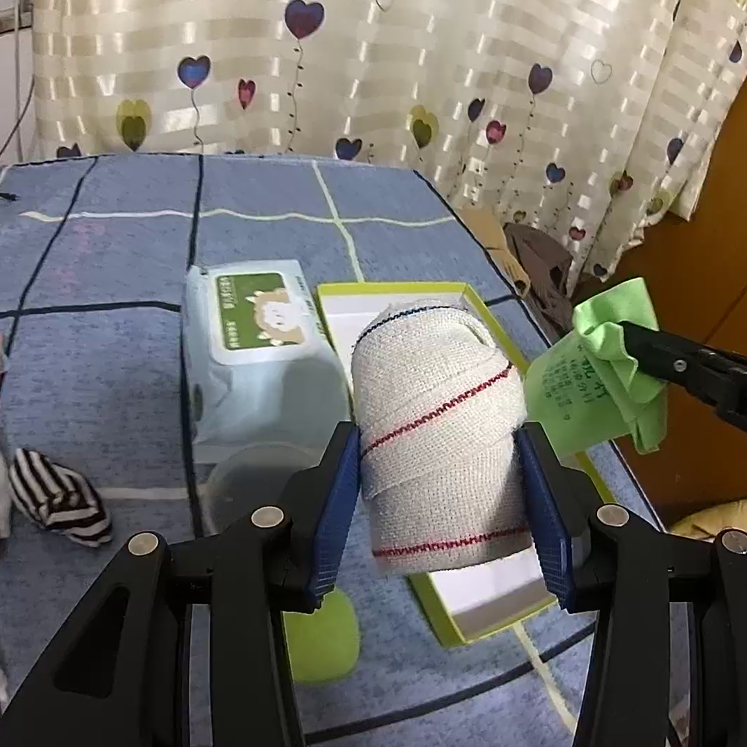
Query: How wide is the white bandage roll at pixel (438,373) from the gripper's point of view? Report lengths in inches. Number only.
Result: 1.6
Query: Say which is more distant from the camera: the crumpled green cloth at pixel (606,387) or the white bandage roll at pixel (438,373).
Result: crumpled green cloth
